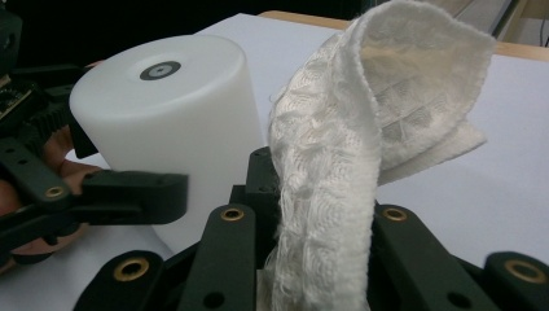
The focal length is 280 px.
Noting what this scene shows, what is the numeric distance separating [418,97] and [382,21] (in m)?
0.032

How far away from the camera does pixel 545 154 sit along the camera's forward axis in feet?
0.716

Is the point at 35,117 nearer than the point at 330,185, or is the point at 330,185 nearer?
the point at 330,185

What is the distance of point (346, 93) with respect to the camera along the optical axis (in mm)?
73

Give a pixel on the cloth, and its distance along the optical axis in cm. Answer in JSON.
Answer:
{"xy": [361, 130], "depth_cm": 6.9}

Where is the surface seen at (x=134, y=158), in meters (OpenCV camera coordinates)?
(-0.062, 0.002, 0.124)

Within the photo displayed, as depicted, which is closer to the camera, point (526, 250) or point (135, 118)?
point (135, 118)

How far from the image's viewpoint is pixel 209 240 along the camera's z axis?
0.210ft

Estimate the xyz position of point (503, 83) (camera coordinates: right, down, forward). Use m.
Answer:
(0.241, -0.075, 0.294)

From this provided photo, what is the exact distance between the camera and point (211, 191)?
0.466ft

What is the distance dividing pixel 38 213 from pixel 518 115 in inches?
13.90

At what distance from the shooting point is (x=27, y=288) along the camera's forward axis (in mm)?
192

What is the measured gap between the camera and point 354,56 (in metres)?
0.071

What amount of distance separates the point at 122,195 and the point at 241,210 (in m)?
0.070

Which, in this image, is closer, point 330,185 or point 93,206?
point 330,185

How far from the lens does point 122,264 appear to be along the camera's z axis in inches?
2.26

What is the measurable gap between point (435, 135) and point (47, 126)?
18.2 centimetres

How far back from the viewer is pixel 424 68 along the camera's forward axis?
9.3 cm
